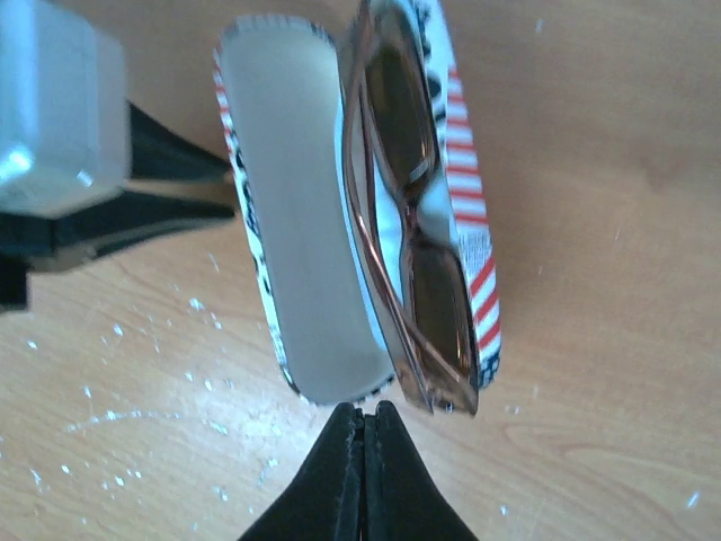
Q: Is it the sunglasses @ (411, 225) or the case lid @ (299, 202) that's farther from the camera?
A: The case lid
Q: Quick one: depth of the spot at pixel (384, 437)?
A: 0.073 meters
Q: Distance of the spot at pixel (190, 313) from the lens?
A: 0.237 meters
